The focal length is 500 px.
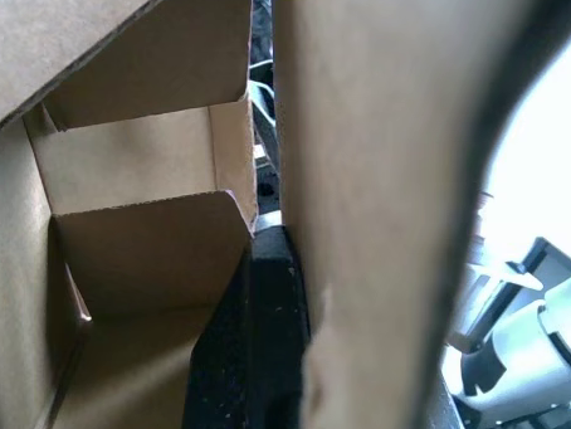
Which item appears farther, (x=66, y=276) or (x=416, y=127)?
(x=66, y=276)

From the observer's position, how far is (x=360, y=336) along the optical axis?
0.204 feet

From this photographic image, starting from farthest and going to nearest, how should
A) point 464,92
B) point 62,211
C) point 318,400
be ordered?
1. point 62,211
2. point 318,400
3. point 464,92

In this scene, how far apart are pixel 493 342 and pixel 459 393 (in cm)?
9.2

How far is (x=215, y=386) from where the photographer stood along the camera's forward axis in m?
0.065

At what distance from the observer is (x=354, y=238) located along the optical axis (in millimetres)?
64

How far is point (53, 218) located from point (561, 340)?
0.345 m

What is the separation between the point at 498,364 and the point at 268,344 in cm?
36.6

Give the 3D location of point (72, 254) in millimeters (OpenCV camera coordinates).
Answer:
(-58, 11, 131)

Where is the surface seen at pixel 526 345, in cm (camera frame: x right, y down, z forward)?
(16.7, 9.1, 36.1)

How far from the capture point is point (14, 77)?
47mm

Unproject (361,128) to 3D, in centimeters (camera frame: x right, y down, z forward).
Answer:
(0.9, -1.0, 6.1)

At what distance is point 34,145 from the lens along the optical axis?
0.123 meters

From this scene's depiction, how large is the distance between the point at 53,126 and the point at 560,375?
0.367 metres

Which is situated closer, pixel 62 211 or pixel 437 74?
pixel 437 74

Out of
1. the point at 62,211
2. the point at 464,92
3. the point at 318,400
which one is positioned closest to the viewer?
the point at 464,92

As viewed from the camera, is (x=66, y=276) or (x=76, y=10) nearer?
(x=76, y=10)

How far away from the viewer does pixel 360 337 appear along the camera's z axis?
0.062 meters

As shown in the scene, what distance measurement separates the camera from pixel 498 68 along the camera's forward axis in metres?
0.043

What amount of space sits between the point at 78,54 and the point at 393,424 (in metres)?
0.052

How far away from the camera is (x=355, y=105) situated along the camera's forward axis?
6.2 centimetres

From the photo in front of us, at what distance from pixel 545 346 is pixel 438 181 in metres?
0.360

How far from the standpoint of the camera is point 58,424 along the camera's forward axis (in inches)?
4.30
